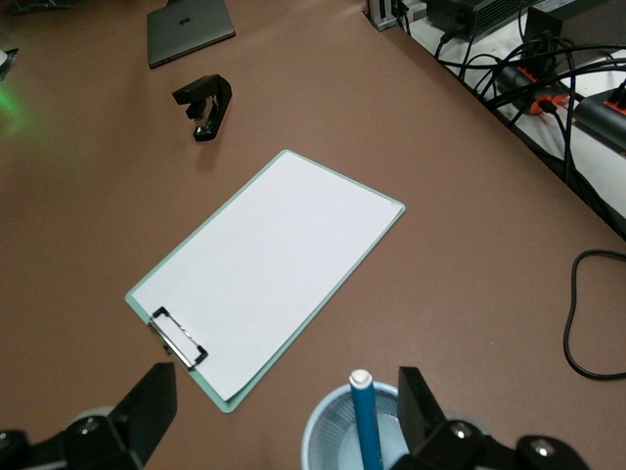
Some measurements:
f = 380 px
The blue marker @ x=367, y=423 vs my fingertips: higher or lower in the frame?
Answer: lower
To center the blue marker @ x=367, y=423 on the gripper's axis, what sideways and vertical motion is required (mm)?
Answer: right 47 millimeters, then down 78 millimeters
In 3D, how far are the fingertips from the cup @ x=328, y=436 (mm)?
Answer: about 150 millimeters
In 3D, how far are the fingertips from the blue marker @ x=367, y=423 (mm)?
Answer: about 124 millimeters
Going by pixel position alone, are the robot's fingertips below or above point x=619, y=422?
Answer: above
